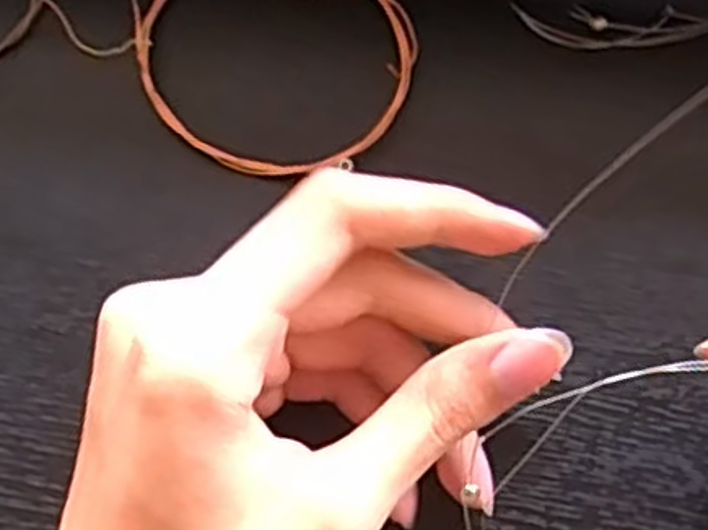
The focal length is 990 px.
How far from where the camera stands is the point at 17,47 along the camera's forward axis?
293mm

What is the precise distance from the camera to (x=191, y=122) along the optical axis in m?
0.283

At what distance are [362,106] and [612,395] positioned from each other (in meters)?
0.103

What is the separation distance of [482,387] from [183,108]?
0.124m

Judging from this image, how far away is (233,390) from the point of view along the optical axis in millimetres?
196

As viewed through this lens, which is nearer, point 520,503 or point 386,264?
point 386,264

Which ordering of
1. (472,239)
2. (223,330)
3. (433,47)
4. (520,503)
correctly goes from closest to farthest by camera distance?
(223,330) → (472,239) → (520,503) → (433,47)

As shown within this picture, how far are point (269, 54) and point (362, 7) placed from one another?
0.094 feet

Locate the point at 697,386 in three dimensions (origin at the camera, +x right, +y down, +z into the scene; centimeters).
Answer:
(9.1, 3.2, 25.5)

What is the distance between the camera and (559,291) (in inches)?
10.32

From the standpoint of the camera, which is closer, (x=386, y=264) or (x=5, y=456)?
(x=386, y=264)

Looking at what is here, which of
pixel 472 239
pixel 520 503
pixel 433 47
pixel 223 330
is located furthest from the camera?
pixel 433 47

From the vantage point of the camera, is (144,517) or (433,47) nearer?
(144,517)

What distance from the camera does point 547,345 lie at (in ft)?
0.683

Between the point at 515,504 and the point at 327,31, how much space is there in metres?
0.138

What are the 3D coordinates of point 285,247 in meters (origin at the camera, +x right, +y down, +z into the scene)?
(-0.013, -0.003, 0.202)

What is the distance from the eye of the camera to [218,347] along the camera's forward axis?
19.5 cm

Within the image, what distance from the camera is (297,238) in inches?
7.99

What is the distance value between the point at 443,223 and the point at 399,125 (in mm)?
66

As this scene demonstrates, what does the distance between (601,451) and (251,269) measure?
111 millimetres

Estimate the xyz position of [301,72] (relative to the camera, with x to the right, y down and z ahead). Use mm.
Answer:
(-14, -53, 279)

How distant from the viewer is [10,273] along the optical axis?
0.916ft

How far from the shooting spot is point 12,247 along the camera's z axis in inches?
11.01
